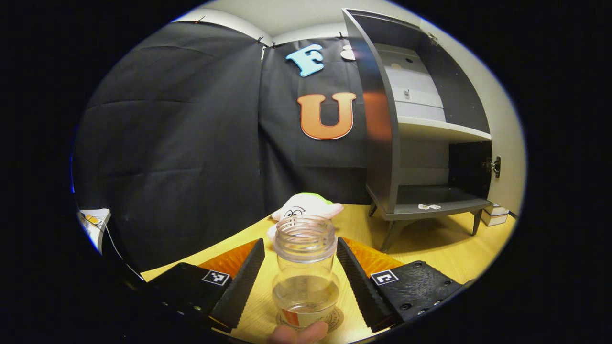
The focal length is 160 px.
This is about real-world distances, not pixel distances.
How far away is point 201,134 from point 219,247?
54.0 cm

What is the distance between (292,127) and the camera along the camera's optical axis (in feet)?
2.407

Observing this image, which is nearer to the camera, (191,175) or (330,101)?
(191,175)

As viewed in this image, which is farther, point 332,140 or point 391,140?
point 332,140

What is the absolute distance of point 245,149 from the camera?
2.416 feet

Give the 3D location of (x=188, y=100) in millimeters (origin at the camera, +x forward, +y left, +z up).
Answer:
(455, 528, 378)

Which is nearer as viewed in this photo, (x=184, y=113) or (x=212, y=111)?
(x=184, y=113)

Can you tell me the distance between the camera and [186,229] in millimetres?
508

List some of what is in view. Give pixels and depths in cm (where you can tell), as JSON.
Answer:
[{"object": "clear bottle", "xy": [305, 267]}, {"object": "grey cabinet", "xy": [420, 129], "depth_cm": 24.1}, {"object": "round coaster", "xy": [334, 319]}, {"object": "wooden table", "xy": [430, 248]}]

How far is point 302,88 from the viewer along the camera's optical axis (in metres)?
0.710

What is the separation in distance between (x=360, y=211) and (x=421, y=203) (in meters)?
0.300

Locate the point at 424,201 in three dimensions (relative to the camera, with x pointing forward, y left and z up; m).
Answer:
(0.274, -0.281, -0.073)

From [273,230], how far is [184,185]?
0.502 m

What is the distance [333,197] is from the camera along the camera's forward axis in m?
0.693

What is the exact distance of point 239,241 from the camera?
0.353 m

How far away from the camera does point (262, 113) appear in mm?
756

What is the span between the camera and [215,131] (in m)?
0.600

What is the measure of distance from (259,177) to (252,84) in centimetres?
61.7
